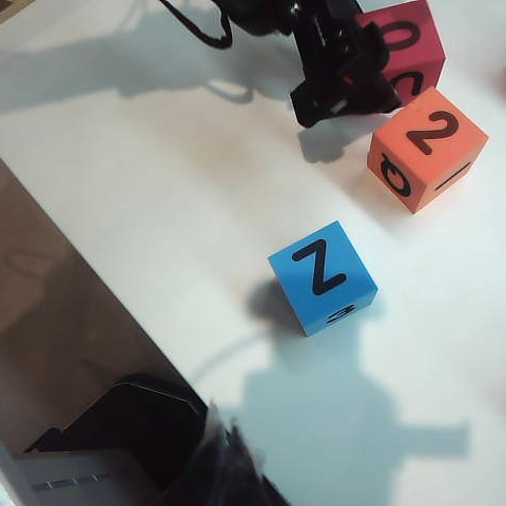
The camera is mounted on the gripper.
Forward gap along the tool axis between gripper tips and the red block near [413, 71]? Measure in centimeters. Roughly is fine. Approximately 28 cm.
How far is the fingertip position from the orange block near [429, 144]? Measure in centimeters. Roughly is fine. Approximately 26 cm.
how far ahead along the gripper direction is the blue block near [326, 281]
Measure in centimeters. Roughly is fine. Approximately 17 cm.
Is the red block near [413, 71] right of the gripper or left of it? Right.
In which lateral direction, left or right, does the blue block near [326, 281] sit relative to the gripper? Right.
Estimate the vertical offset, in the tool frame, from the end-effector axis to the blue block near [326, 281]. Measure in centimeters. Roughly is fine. 8 cm down.
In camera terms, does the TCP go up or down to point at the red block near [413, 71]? Up.
